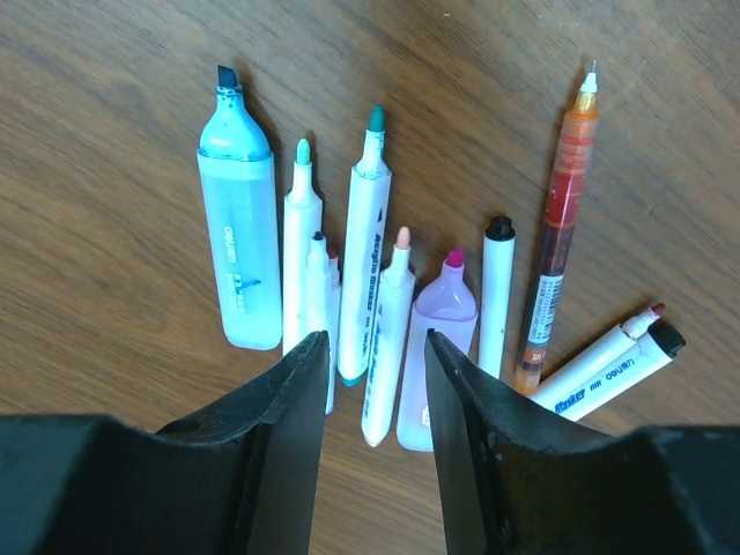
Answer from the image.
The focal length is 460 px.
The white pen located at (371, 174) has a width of 1.2 cm.
